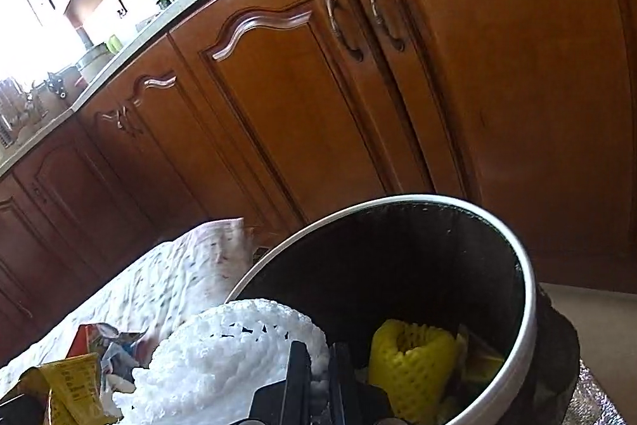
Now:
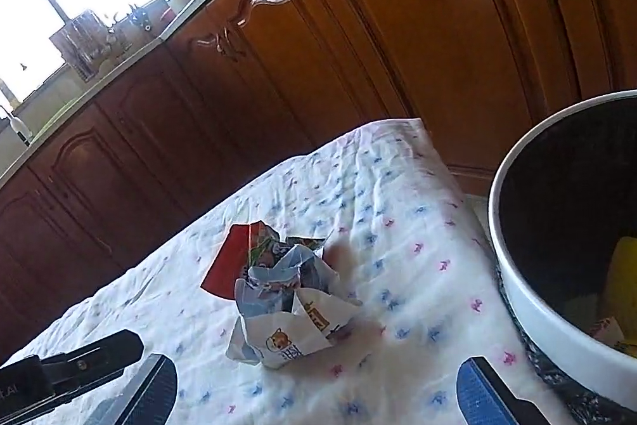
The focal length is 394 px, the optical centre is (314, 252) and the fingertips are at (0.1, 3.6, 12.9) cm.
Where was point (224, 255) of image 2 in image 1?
[75, 347]
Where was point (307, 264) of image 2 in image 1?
[115, 358]
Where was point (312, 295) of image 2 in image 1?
[115, 381]
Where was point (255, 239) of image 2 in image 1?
[90, 337]
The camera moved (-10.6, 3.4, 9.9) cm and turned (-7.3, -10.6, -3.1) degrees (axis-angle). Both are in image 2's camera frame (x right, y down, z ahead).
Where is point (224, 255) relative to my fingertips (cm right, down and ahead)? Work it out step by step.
In image 1: (75, 347)
Lens distortion: too large to triangulate
Depth ~ 24.4 cm
Right of the camera = (x - centre x) * depth / focal length = (224 - 314) * 24.4 / 394 = -5.6 cm
Down from the camera = (y - centre y) * depth / focal length = (255 - 252) * 24.4 / 394 = 0.2 cm
Offset = (right, down, depth) - fingertips = (-5.6, 0.2, 24.4) - (0.1, 3.6, 12.9) = (-5.7, -3.4, 11.5) cm
Would the fingertips close on that exact spot? no
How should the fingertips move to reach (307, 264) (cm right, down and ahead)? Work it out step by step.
In image 1: (115, 358)
Lens distortion: too large to triangulate
Depth ~ 22.0 cm
Right of the camera = (x - centre x) * depth / focal length = (307 - 314) * 22.0 / 394 = -0.4 cm
Down from the camera = (y - centre y) * depth / focal length = (264 - 252) * 22.0 / 394 = 0.7 cm
Offset = (right, down, depth) - fingertips = (-0.4, 0.7, 22.0) - (0.1, 3.6, 12.9) = (-0.5, -2.9, 9.1) cm
Would the fingertips close on that exact spot? no
